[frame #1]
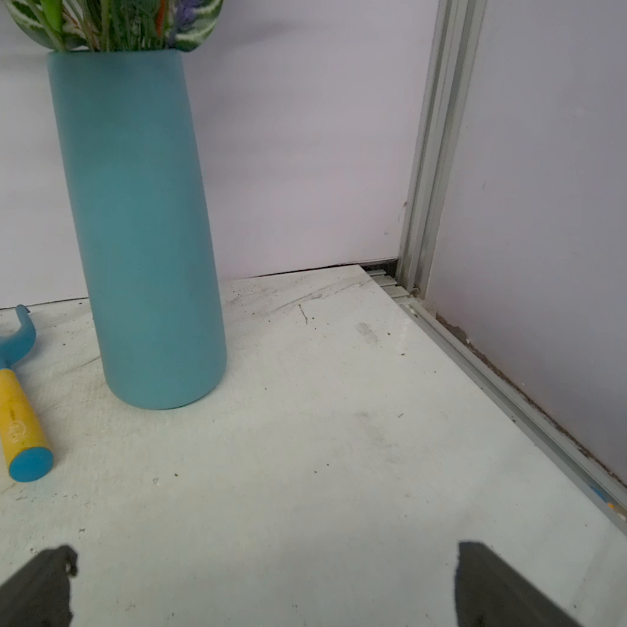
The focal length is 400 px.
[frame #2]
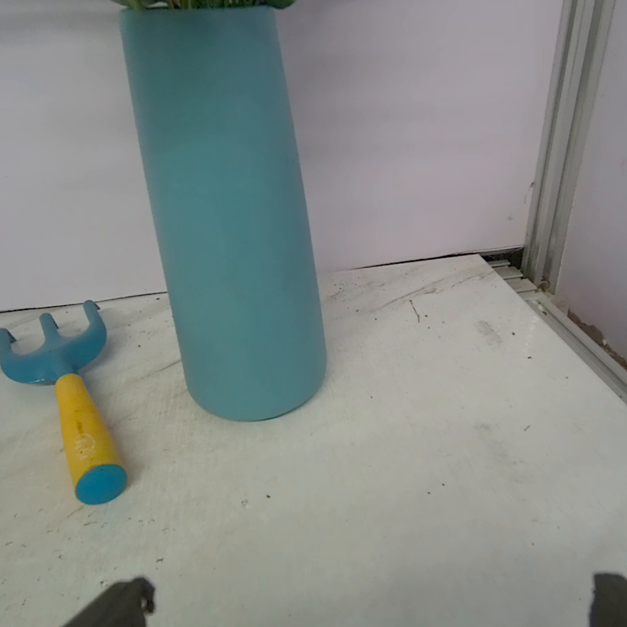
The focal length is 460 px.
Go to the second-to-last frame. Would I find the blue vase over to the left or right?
left
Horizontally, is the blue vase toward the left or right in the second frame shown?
left
